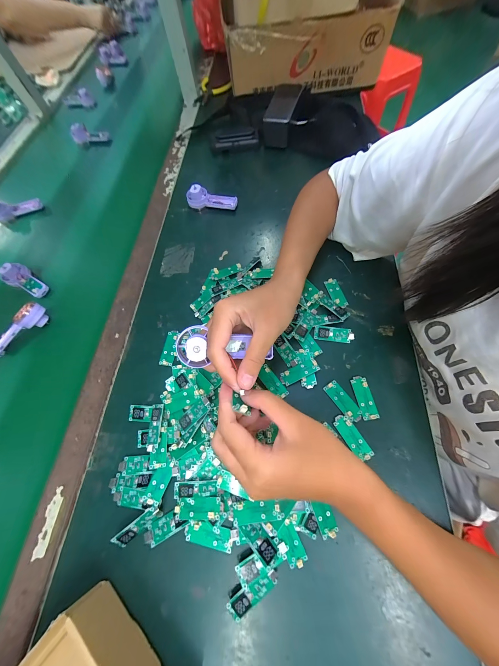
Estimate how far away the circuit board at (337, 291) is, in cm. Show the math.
Edge pixels: (328, 279), (343, 308)
Actual span ≈ 4.9 cm
Span in pixels = √((343 - 328)² + (308 - 279)²) = 33 px
Focal length ≈ 230 px
Distance from the camera = focal length × actual span / span in pixels = 230 × 4.9 / 33 = 34.2 cm
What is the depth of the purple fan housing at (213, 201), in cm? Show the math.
Edge pixels: (186, 193), (235, 209)
Actual span ≈ 9.7 cm
Span in pixels = √((235 - 186)² + (209 - 193)²) = 52 px
Distance from the camera = focal length × actual span / span in pixels = 230 × 9.7 / 52 = 42.9 cm
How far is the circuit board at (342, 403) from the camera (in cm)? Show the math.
Edge pixels: (328, 383), (359, 420)
Actual span ≈ 5.9 cm
Span in pixels = √((359 - 328)² + (420 - 383)²) = 48 px
Distance from the camera = focal length × actual span / span in pixels = 230 × 5.9 / 48 = 28.3 cm
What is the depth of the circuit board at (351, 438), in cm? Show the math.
Edge pixels: (338, 415), (368, 460)
Actual span ≈ 6.2 cm
Span in pixels = √((368 - 338)² + (460 - 415)²) = 54 px
Distance from the camera = focal length × actual span / span in pixels = 230 × 6.2 / 54 = 26.4 cm
